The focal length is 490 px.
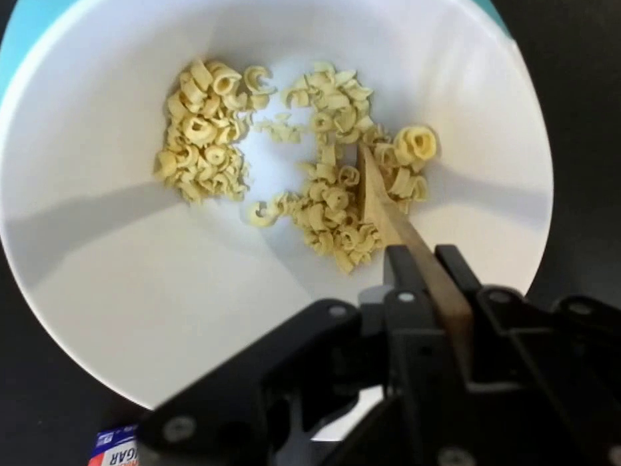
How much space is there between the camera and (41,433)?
540mm

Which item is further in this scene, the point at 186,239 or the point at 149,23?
the point at 186,239

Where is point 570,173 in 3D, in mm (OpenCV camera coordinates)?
(237, -54, 433)

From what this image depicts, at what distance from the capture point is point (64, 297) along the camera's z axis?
275 mm

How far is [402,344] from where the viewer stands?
10.0 centimetres

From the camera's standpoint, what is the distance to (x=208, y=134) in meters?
0.344

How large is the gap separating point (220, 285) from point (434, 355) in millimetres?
302

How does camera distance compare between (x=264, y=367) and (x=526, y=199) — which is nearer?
(x=264, y=367)

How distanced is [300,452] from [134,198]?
26.8 cm

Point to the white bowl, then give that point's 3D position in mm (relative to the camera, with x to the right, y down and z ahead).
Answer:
(176, 295), at (-94, 44, 352)

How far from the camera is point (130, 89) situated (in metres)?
0.284

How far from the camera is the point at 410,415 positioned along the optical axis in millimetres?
79

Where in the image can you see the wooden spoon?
[407, 235]

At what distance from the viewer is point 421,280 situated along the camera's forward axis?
0.456 ft

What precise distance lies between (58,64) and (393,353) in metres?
0.192

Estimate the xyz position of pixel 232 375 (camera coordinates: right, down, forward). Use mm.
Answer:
(-16, 29, 99)

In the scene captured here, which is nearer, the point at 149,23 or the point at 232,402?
the point at 232,402

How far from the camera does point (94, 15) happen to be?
20.1cm

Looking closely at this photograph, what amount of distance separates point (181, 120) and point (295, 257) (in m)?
0.147
